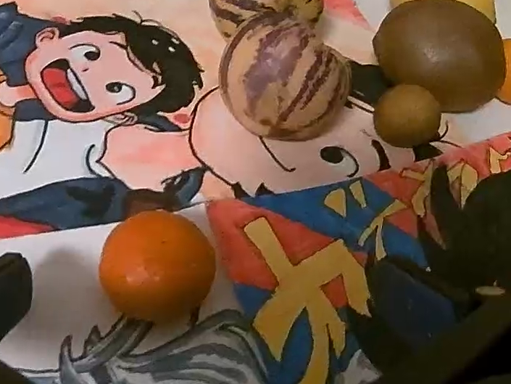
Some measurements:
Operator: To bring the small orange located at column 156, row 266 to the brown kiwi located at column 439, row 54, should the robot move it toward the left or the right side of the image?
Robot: Right.
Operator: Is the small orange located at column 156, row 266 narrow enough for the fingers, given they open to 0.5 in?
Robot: Nope.
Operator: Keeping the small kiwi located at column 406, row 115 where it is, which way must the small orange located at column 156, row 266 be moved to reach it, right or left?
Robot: Right.
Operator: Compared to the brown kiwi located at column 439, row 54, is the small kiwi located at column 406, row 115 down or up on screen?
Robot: Down.
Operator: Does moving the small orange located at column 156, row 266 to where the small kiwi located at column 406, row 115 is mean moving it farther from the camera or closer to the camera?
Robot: Farther.
